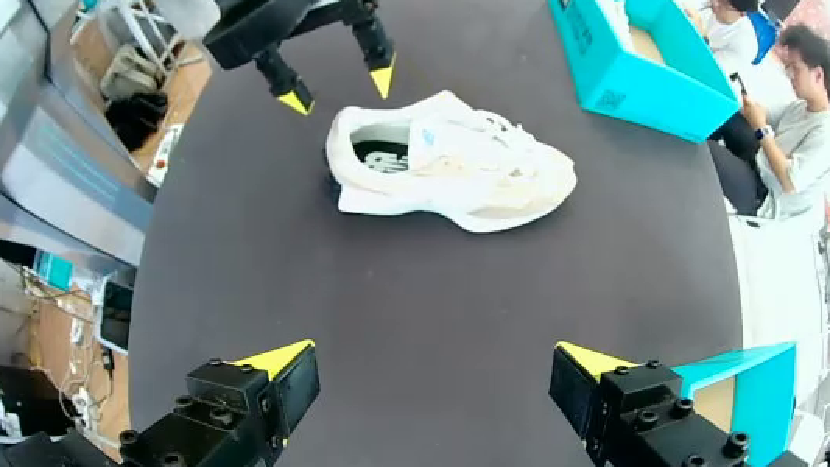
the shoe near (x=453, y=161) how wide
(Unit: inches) 4.9 inches.
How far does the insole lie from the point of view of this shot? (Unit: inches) 14.2 inches.
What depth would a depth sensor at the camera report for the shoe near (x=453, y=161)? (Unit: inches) 11.8 inches.
